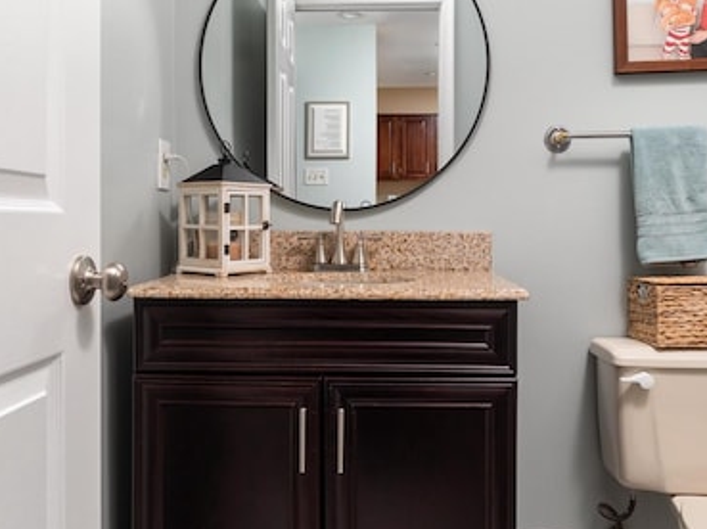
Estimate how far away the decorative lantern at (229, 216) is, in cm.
150.6
